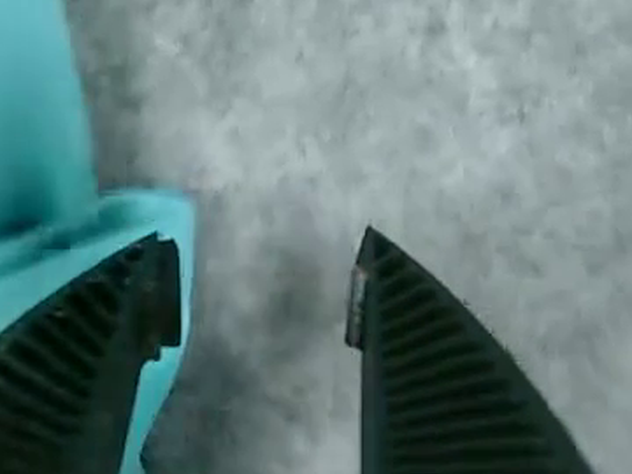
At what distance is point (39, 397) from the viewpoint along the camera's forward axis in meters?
0.095

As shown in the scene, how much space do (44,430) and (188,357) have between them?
79 millimetres

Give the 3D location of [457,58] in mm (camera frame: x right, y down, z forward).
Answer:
(25, -31, 142)

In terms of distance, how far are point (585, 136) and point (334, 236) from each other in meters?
0.050

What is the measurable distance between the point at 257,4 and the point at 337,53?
0.017m

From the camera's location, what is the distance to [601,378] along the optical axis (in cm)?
18.2

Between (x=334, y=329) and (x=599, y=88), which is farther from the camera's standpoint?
(x=334, y=329)

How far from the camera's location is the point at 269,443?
183 mm

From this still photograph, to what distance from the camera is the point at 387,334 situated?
0.109 metres

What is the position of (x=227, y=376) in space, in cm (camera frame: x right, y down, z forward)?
(-1.9, 3.0, 17.3)

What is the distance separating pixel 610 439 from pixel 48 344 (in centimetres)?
13.6

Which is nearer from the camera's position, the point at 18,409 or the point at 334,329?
the point at 18,409

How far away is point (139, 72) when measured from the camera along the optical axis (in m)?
0.137

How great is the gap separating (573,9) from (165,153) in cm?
7.6

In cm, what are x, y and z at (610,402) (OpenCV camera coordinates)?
(6.3, 3.5, 18.6)

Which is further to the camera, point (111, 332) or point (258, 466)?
point (258, 466)

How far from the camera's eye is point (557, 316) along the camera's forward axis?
0.565 feet

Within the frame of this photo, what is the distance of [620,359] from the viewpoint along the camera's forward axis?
0.180m

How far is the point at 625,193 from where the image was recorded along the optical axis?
0.159 m

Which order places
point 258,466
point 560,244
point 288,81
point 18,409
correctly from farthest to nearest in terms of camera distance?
point 258,466 > point 560,244 > point 288,81 > point 18,409

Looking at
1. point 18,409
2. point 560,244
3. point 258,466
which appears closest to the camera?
point 18,409

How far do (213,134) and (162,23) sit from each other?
0.075 ft

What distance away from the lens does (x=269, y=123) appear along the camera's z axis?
0.145 m
